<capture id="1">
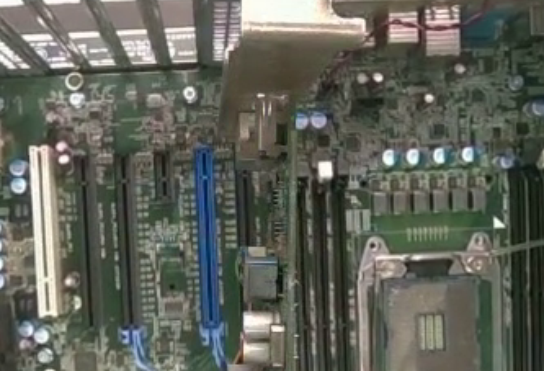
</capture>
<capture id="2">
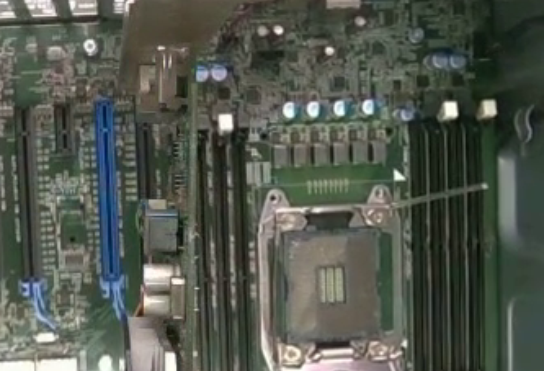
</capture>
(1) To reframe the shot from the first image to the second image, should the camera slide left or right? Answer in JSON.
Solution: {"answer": "right"}
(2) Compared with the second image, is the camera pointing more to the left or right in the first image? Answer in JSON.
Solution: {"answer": "left"}
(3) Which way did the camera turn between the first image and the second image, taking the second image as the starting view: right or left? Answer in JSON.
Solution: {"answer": "left"}
